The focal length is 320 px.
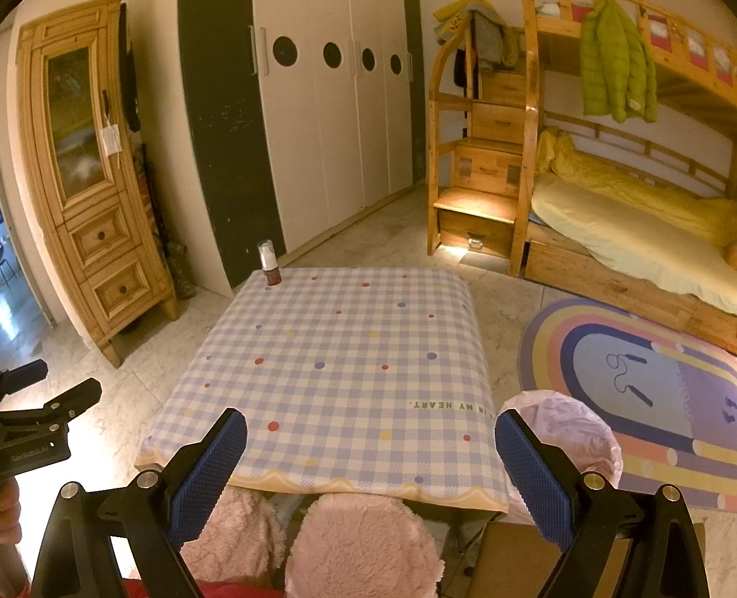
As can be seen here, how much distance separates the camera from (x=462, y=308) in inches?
22.14

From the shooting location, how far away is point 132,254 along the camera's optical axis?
1028 mm

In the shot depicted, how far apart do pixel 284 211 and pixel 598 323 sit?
5.080 ft

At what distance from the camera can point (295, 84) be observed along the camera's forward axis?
128.4cm

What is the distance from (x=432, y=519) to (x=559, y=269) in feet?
3.868

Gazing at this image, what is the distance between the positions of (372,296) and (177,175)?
44.58 inches

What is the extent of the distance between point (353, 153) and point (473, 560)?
6.677 ft

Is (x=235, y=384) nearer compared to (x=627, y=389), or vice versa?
(x=235, y=384)

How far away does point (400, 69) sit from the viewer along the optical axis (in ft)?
6.472

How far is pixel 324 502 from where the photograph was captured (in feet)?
0.900

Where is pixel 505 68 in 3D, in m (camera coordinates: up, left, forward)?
(1.662, -0.949, 1.665)

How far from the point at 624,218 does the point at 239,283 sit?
6.281 ft

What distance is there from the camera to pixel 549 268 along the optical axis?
4.235ft

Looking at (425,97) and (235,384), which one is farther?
(425,97)

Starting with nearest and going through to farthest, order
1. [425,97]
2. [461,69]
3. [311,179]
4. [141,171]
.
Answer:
[141,171], [311,179], [461,69], [425,97]

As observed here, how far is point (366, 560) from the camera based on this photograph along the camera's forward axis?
0.722 feet

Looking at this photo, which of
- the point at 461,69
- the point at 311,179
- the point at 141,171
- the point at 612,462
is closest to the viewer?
the point at 612,462

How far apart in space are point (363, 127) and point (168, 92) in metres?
1.256

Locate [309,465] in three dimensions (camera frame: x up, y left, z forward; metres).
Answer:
(-0.182, 0.066, 0.314)

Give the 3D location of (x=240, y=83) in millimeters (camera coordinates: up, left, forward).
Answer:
(918, 530, 1037)

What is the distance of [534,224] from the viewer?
4.104 ft

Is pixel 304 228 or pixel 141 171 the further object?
pixel 304 228

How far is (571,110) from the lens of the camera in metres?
1.843
